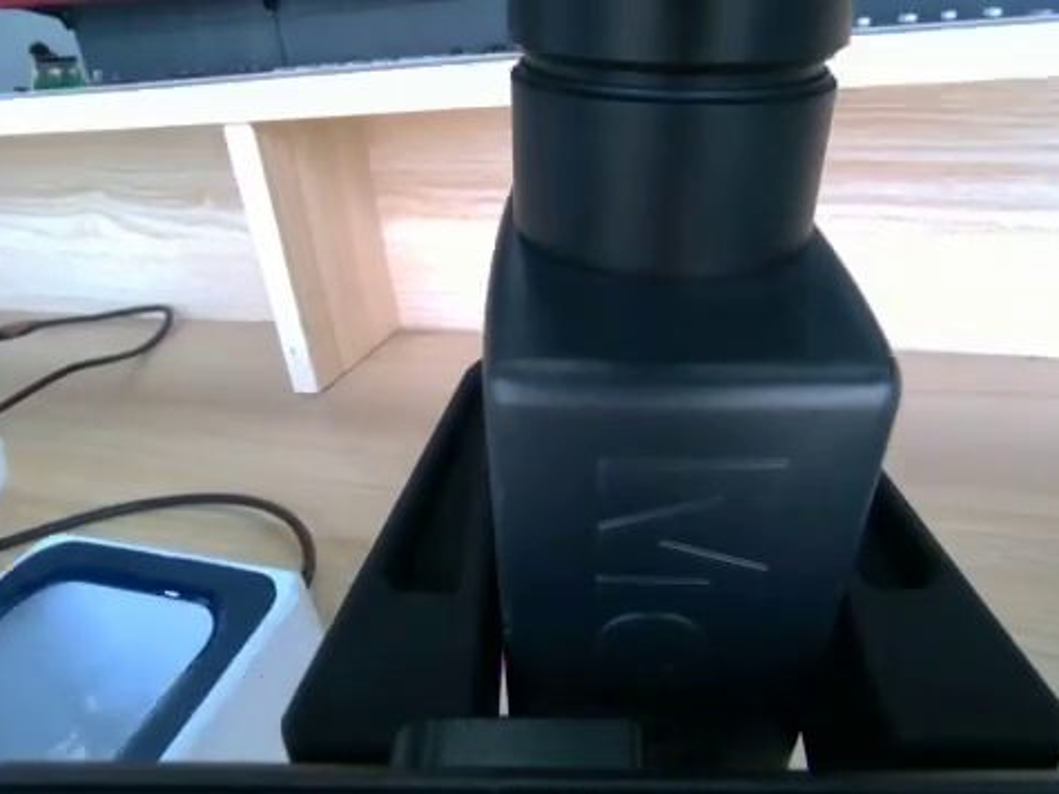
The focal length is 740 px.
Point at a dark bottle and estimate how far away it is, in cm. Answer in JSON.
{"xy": [696, 386], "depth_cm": 6.0}
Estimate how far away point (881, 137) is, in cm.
35.0
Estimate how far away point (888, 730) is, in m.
0.066
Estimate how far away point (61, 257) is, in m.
0.560
